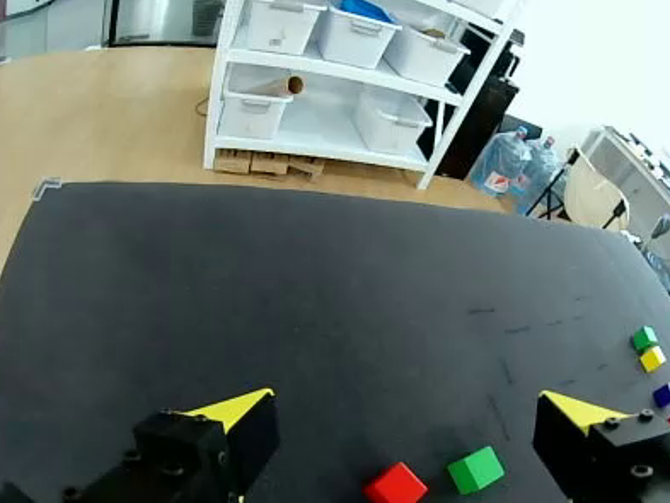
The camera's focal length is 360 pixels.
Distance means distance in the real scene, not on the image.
The distance of the spot at pixel x=365, y=341 from the spot at pixel x=283, y=58 is about 123.8 cm.
Of the spot at pixel x=646, y=346 and the spot at pixel x=375, y=186, nearest the camera position is the spot at pixel x=646, y=346.
The spot at pixel x=428, y=440 is at a depth of 26.5 cm.
